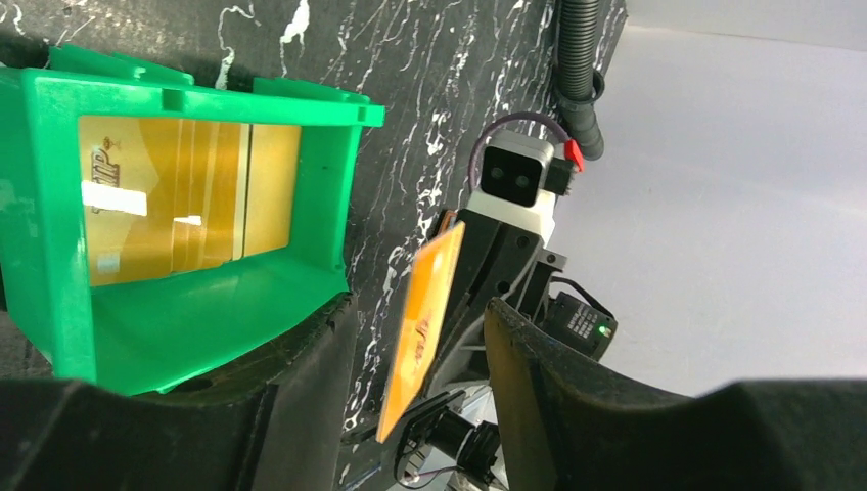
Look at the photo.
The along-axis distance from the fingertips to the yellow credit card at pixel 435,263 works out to 1.5 centimetres.
